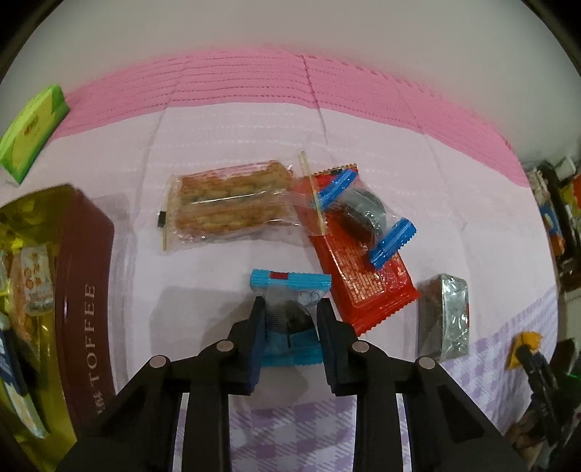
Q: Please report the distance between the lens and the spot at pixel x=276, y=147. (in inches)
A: 6.5 in.
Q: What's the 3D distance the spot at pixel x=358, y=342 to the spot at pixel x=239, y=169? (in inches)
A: 4.5 in.
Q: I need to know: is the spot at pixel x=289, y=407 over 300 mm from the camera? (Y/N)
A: N.
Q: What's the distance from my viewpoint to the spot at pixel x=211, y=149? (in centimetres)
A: 15.6 cm.
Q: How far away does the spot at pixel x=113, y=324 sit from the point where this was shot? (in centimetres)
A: 10.2 cm.
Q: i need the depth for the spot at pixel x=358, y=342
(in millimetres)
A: 77 mm.
